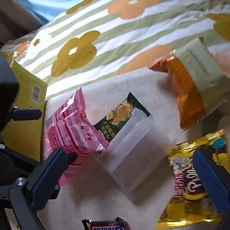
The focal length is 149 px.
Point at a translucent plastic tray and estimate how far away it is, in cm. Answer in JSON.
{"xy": [133, 155], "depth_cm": 17.9}
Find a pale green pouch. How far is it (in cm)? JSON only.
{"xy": [204, 72], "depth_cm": 16.2}
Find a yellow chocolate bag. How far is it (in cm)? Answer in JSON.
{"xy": [189, 186], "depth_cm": 11.3}
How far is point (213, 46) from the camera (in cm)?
36.2
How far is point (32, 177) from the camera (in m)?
0.070
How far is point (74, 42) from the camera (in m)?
0.695
